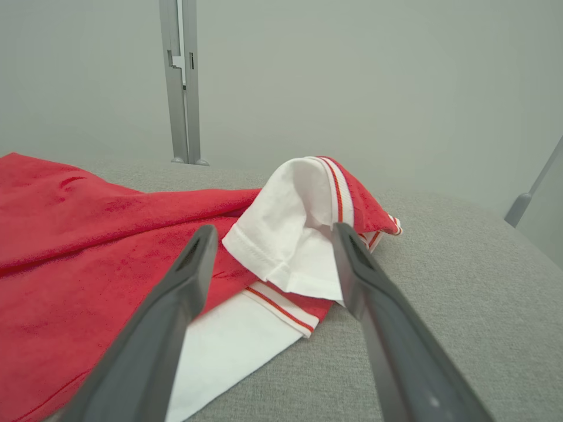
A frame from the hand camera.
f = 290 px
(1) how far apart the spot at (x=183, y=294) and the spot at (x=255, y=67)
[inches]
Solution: Approx. 27.2 in
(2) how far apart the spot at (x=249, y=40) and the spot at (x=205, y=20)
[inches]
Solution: Approx. 4.1 in
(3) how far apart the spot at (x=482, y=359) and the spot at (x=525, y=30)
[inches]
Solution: Approx. 30.5 in
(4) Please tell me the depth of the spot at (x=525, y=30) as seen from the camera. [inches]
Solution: Approx. 25.5 in
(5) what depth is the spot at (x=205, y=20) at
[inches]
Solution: Approx. 24.2 in
